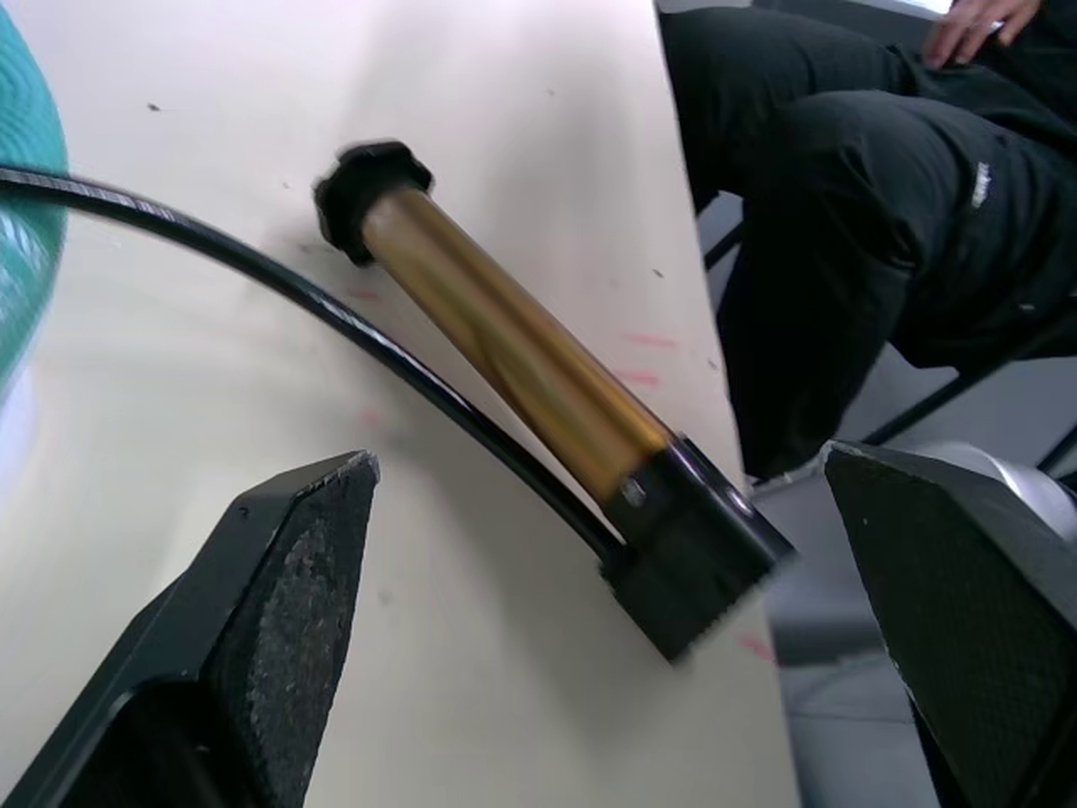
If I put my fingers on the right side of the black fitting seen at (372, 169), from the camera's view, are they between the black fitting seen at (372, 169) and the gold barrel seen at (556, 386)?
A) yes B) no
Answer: A)
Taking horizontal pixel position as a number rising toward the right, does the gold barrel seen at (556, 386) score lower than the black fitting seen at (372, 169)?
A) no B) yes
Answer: A)
